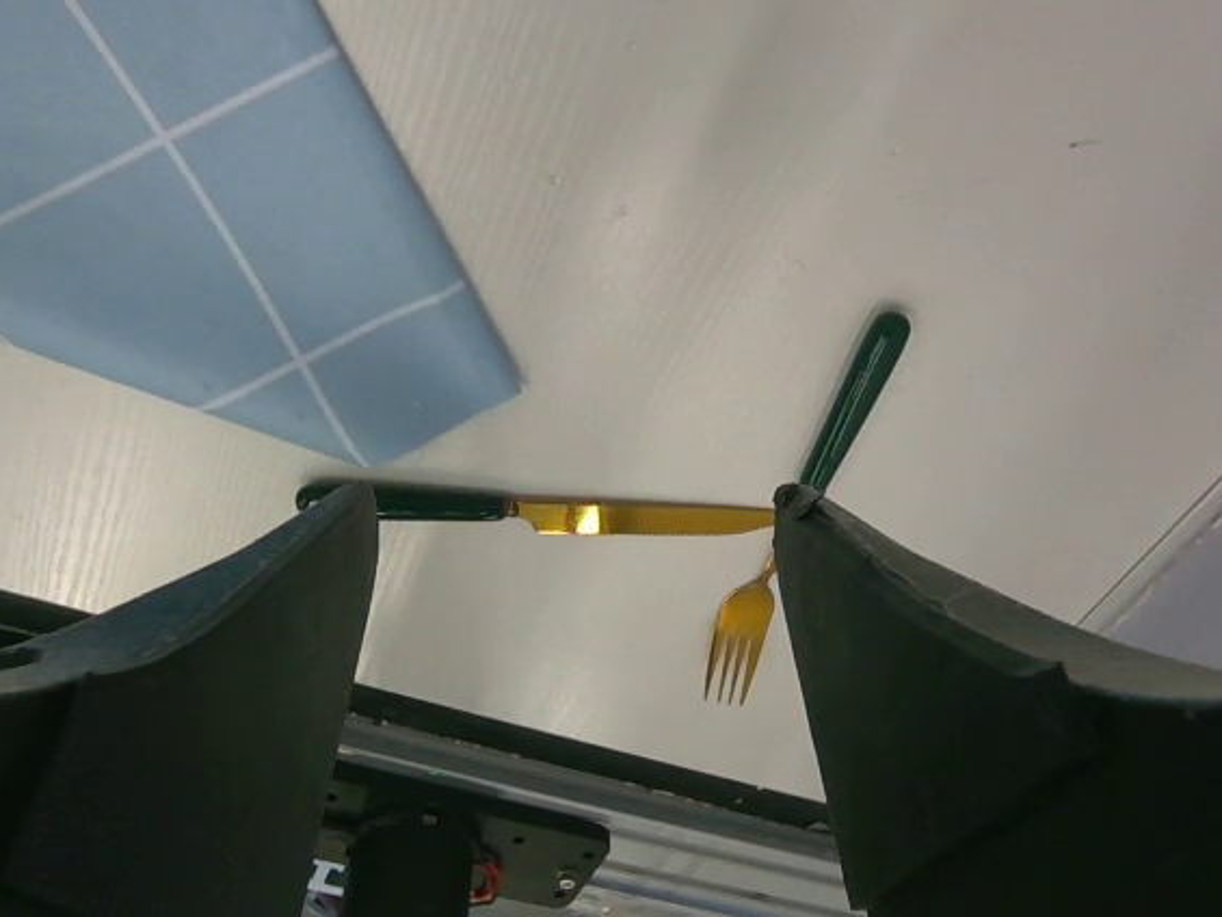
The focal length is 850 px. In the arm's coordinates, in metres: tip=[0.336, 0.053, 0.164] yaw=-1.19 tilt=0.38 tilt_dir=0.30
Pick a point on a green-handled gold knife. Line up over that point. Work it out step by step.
Green-handled gold knife: pixel (399, 500)
Going straight down, the gripper lands at: (561, 227)
Error right in the image ≈ -0.065 m
Error up in the image ≈ -0.111 m
Image right, in the arm's axes = (cos(yaw), sin(yaw)) = (cos(-1.19), sin(-1.19)) = (0.372, -0.928)
Image up, in the arm's axes = (-sin(yaw), cos(yaw)) = (0.928, 0.372)
Move = error right × image right + error up × image up = -0.065 × (0.372, -0.928) + (-0.111) × (0.928, 0.372) = (-0.127, 0.019) m
Goal = tip + move = (0.336, 0.053) + (-0.127, 0.019) = (0.209, 0.072) m
Length of the move = √((-0.127)² + 0.019²) = 0.128 m
Already lined up (within 0.02 m)? 0.128 ≥ 0.02, so no
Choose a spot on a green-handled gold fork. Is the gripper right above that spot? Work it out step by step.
Green-handled gold fork: pixel (745, 615)
Going straight down, the gripper lands at: (561, 227)
Error right in the image ≈ 0.080 m
Error up in the image ≈ -0.176 m
Image right, in the arm's axes = (cos(yaw), sin(yaw)) = (cos(-1.19), sin(-1.19)) = (0.372, -0.928)
Image up, in the arm's axes = (-sin(yaw), cos(yaw)) = (0.928, 0.372)
Move = error right × image right + error up × image up = 0.080 × (0.372, -0.928) + (-0.176) × (0.928, 0.372) = (-0.134, -0.140) m
Goal = tip + move = (0.336, 0.053) + (-0.134, -0.140) = (0.202, -0.087) m
Length of the move = √((-0.134)² + (-0.140)²) = 0.194 m
Lined up (within 0.02 m)? 0.194 ≥ 0.02, so no
